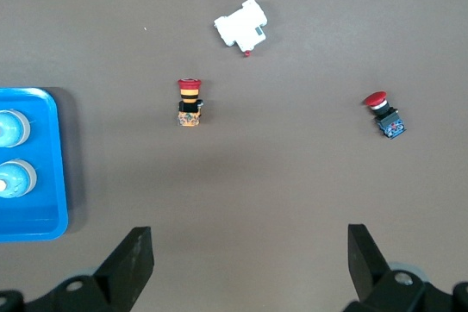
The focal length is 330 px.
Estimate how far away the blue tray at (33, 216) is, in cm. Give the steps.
True span: about 26.2 cm
Edges: (31, 88), (31, 240)
Span in the image = 240 - 88 = 152 px
Distance from the camera = focal length * true span / span in the image = 330 * 26.2 / 152 = 56.9 cm
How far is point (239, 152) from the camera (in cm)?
59.2
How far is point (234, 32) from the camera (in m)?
0.532
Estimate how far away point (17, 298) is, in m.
0.097
